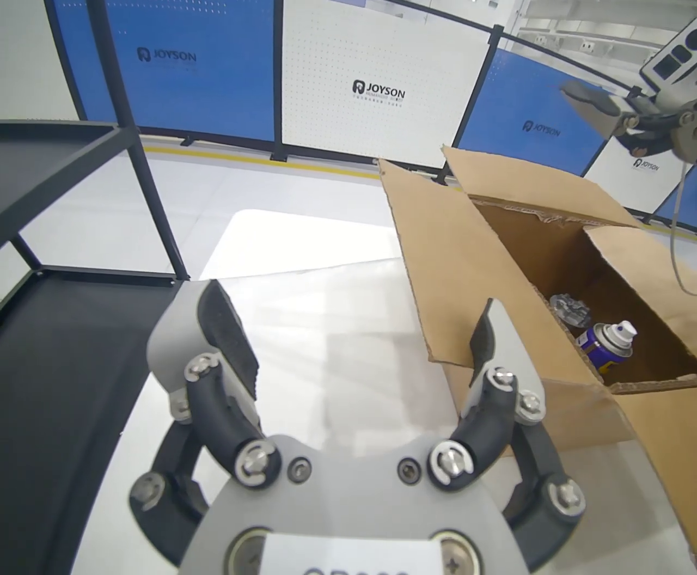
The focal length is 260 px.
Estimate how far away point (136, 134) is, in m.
0.408
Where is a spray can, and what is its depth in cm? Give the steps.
Position in the image: (611, 340)
Edge pixels: (596, 323), (624, 360)
Size in pixels = √((624 - 596)² + (360 - 323)²) = 46 px
Physical size ≈ 4.4 cm
Depth = focal length × physical size / size in pixels = 260 × 4.4 / 46 = 24.9 cm
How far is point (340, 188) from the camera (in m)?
2.003
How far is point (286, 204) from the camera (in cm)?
171.8
